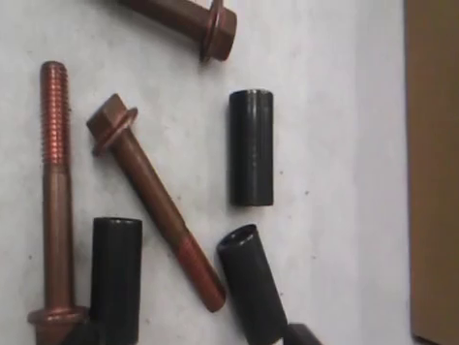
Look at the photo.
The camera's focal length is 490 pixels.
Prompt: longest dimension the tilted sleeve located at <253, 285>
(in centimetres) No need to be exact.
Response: 4 cm

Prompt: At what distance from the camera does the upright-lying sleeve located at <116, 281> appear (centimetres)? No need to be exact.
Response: 15 cm

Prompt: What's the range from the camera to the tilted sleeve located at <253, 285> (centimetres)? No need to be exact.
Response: 17 cm

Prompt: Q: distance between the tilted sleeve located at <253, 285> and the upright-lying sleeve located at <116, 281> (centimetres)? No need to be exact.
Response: 5 cm

